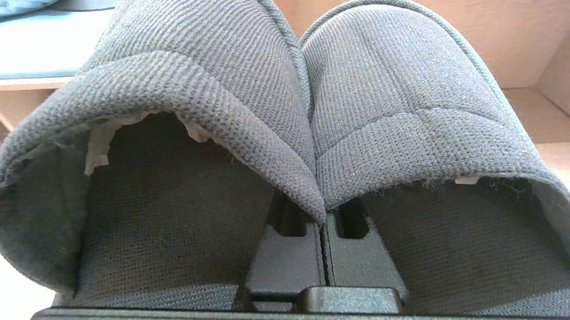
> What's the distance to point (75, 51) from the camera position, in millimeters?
703 mm
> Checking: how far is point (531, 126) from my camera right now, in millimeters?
1171 mm
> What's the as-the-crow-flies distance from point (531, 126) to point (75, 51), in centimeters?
160 cm
